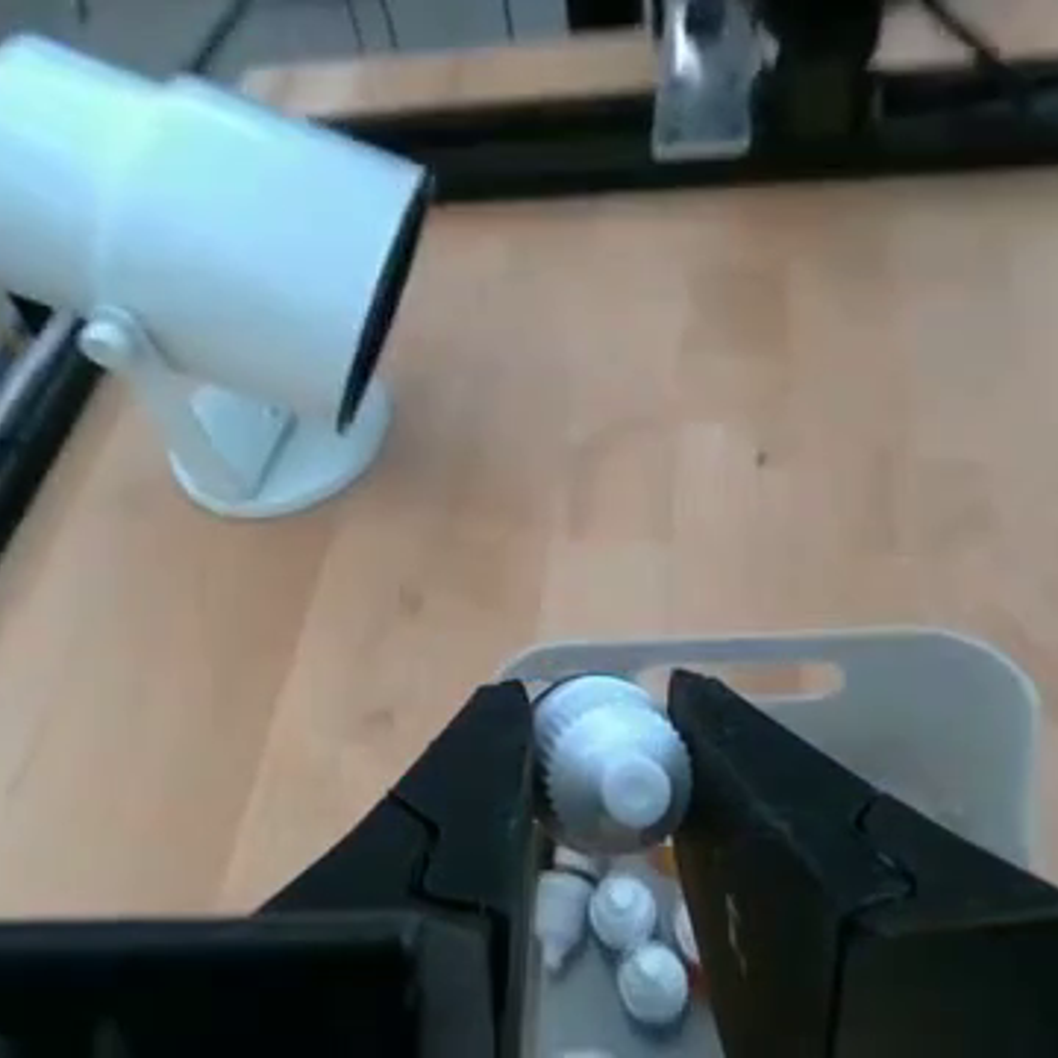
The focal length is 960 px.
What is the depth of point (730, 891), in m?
0.078
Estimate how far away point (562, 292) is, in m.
0.481
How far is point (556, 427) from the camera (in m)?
0.425
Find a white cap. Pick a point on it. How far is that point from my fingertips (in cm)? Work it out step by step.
Where the fingertips would meet: at (589, 704), depth ~ 11.0 cm
White cap: at (621, 900), depth ~ 27.6 cm
Ahead = object depth - fingertip depth = 27.6 - 11.0 = 16.6 cm
Right of the fingertips ~ 2.5 cm
Down from the fingertips ~ 8.6 cm
Distance = sqrt(ahead**2 + right**2 + down**2) = sqrt(16.6**2 + 2.5**2 + 8.6**2) = 18.9 cm
